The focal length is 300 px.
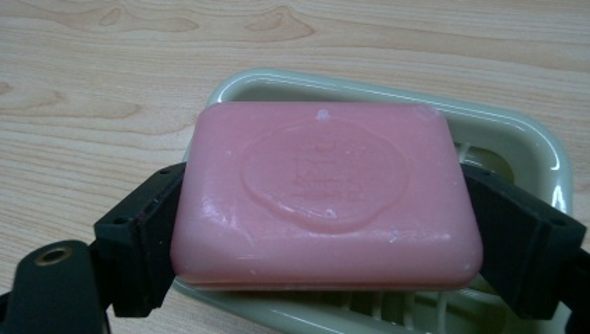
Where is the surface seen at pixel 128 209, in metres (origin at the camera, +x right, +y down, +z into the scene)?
(-0.037, 0.010, 0.067)

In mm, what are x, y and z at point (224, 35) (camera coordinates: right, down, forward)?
(-39, -73, 169)

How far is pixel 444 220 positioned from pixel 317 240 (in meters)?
0.029

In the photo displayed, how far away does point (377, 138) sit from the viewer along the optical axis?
7.8cm

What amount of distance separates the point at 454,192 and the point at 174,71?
5.86 inches

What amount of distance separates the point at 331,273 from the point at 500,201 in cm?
4.4

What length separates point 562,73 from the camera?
5.50 inches

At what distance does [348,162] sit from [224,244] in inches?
1.38

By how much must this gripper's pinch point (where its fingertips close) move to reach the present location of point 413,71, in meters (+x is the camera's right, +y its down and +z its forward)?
(0.050, -0.053, 0.036)

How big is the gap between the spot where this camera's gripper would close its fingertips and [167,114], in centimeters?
9.0

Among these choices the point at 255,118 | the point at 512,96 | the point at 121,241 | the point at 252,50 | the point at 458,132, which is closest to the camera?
the point at 121,241

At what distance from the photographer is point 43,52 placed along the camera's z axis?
0.179m

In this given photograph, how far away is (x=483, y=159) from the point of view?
0.363ft

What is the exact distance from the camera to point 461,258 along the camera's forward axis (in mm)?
67

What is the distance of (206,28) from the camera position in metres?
0.172

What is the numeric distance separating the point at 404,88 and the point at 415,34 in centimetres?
3.4

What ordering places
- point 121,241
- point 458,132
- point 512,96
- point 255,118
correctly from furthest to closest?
point 512,96, point 458,132, point 255,118, point 121,241

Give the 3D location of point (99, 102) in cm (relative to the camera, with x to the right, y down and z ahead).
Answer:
(-10.4, -3.4, 16.1)

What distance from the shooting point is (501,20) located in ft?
0.504

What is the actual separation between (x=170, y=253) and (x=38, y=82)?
0.543 feet

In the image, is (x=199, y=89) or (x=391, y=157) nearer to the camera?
(x=391, y=157)

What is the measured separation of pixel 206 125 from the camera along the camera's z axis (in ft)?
0.274

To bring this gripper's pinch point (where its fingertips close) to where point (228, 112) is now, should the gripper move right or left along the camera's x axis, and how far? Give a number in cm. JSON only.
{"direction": "left", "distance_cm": 2.7}

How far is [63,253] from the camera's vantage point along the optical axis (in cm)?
6.2

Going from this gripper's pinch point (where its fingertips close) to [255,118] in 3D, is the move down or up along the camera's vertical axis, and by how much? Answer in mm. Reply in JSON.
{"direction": "up", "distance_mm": 20}

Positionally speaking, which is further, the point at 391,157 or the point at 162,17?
the point at 162,17

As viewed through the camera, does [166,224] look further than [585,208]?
No
